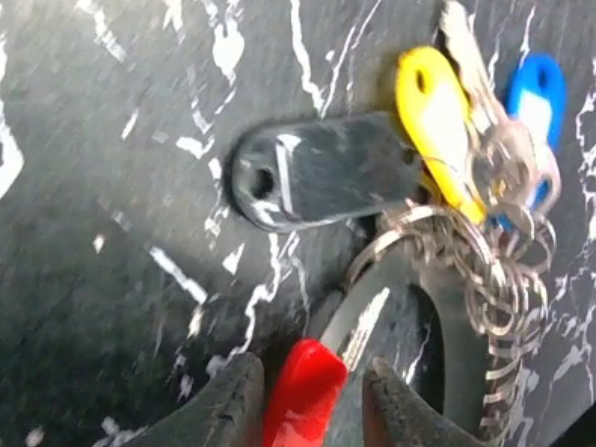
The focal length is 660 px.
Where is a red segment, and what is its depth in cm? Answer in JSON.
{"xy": [314, 372], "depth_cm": 15.1}
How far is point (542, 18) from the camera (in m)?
0.17
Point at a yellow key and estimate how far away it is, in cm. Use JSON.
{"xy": [430, 91], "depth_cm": 14.9}
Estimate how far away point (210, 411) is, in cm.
10.4
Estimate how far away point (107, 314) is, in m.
0.12
